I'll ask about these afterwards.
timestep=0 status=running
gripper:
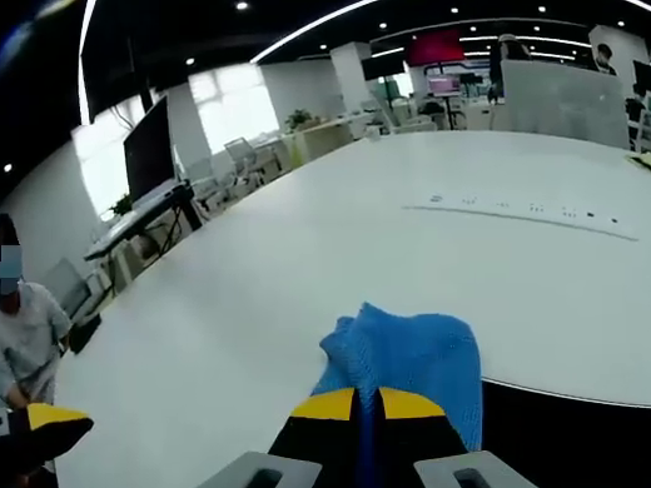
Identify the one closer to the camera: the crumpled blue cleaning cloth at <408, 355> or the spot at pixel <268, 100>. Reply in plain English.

The crumpled blue cleaning cloth at <408, 355> sits closer.

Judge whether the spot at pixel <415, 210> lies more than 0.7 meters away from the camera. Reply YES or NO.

NO.

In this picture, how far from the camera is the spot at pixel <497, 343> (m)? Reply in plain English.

The camera is 0.124 meters from the spot at pixel <497, 343>.

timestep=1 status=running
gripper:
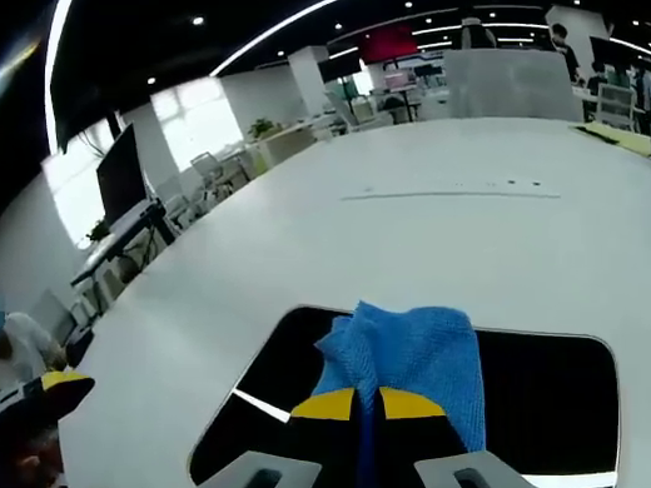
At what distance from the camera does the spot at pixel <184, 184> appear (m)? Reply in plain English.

4.158 meters, roughly.

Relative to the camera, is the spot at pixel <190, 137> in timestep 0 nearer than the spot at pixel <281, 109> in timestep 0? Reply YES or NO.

YES.

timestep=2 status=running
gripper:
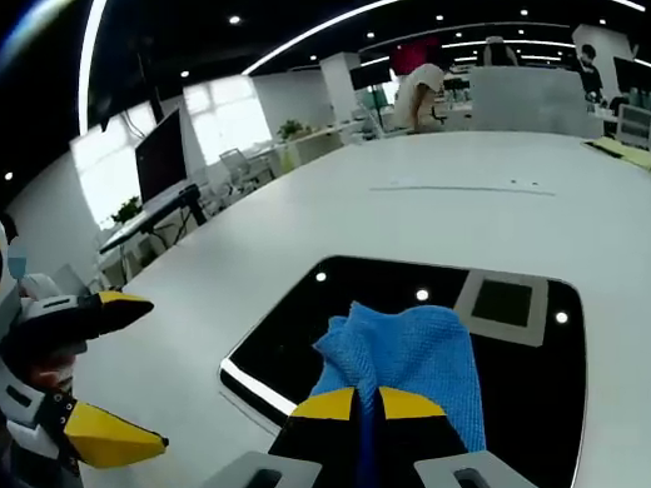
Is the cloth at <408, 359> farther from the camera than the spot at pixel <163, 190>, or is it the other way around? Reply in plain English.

That would be the spot at pixel <163, 190>.

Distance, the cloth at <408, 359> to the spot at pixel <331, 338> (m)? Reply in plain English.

Somewhere around 0.042 meters.

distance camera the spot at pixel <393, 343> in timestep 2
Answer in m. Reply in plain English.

The depth is 0.120 meters.

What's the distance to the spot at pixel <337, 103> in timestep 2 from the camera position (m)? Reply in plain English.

The depth is 5.652 meters.

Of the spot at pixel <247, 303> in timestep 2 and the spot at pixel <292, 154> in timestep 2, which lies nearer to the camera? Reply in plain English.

The spot at pixel <247, 303> in timestep 2.

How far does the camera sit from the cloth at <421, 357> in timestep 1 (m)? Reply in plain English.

The camera is 0.110 meters from the cloth at <421, 357> in timestep 1.

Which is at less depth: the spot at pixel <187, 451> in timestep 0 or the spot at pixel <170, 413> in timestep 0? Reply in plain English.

I'd say the spot at pixel <187, 451> in timestep 0.

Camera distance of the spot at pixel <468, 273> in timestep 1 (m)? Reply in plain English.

Roughly 0.176 meters.

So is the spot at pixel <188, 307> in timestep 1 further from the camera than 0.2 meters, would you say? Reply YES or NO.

YES.

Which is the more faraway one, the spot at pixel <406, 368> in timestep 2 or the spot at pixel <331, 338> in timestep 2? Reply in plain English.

The spot at pixel <331, 338> in timestep 2.

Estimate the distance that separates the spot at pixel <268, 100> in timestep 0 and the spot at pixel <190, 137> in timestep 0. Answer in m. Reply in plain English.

About 1.782 meters apart.

